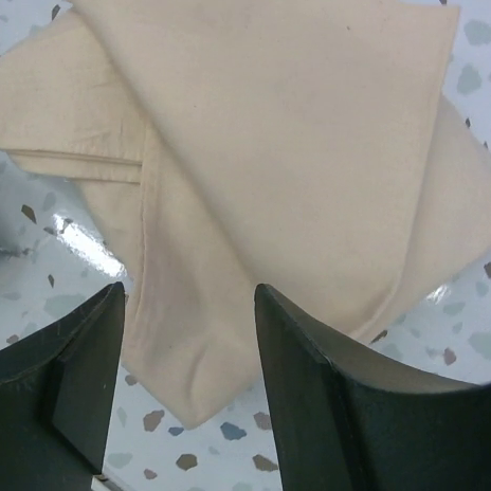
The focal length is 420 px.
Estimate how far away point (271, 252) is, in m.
0.225
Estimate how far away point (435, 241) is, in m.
0.224
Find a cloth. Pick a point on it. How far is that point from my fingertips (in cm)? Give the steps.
Where the fingertips would meet: pixel (188, 293), depth ≈ 14.9 cm
Cloth: pixel (251, 135), depth ≈ 22.0 cm
Ahead = object depth − fingertip depth = 22.0 − 14.9 = 7.1 cm
Right of the fingertips ≈ 3.2 cm
Down from the fingertips ≈ -7.5 cm
Distance = √(ahead² + right² + down²) = √(7.1² + 3.2² + (-7.5)²) = 10.8 cm
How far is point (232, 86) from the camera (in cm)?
22.0
